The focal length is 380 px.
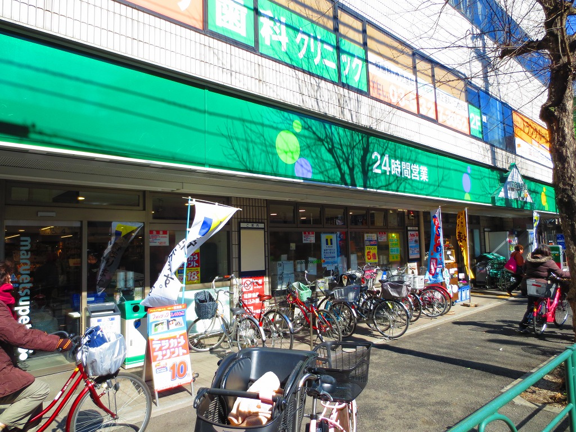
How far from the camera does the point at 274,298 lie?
7.54 metres

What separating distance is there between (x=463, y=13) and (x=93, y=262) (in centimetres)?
1280

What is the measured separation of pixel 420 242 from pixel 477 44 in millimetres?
7241

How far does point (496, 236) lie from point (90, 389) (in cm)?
1797

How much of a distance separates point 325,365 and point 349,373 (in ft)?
1.03

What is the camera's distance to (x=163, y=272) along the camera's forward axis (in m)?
4.84

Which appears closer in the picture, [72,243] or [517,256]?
[72,243]

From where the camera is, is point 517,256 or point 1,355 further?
point 517,256

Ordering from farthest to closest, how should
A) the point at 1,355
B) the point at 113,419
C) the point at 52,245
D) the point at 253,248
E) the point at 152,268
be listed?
the point at 253,248 > the point at 152,268 > the point at 52,245 > the point at 113,419 > the point at 1,355

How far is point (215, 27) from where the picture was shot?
6301 mm

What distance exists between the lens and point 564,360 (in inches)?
129

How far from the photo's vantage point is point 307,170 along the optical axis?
7.14m

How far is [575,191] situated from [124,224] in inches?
267

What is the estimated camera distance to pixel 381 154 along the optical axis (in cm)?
902

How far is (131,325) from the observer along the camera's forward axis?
20.1ft

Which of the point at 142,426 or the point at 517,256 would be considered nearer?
the point at 142,426

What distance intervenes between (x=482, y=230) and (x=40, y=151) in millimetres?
17665

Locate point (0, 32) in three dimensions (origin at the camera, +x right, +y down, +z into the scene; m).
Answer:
(-3.08, -1.97, 4.11)

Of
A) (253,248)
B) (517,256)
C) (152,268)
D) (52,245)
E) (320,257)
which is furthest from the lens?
(517,256)

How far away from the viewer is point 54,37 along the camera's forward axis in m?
4.44

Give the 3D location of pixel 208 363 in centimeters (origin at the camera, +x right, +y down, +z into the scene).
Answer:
(-131, 245, 635)

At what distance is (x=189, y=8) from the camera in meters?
5.98

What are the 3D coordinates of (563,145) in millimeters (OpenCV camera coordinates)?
(3605, -922, 5008)
